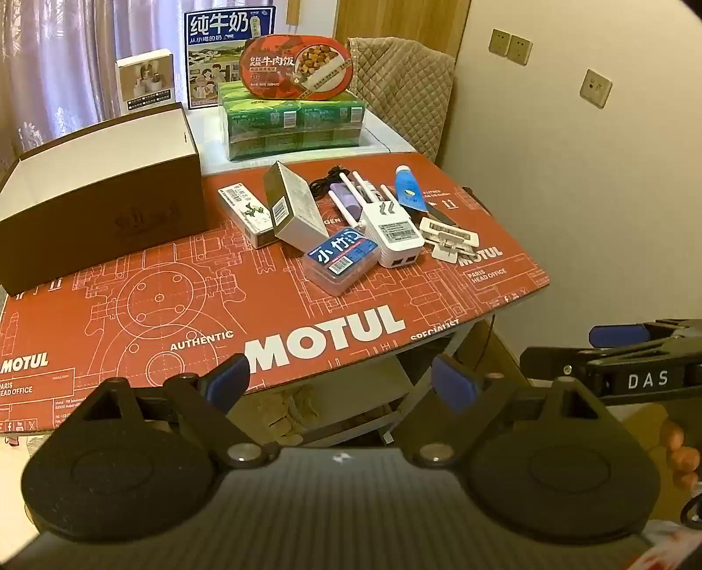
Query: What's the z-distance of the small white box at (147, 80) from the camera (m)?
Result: 0.551
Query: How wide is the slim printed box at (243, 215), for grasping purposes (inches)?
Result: 1.8
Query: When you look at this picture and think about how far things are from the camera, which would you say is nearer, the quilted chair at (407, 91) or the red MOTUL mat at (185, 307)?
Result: red MOTUL mat
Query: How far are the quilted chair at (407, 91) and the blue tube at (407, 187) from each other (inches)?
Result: 26.0
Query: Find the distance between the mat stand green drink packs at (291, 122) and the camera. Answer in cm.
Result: 54.5
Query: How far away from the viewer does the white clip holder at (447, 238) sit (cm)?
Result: 41.9
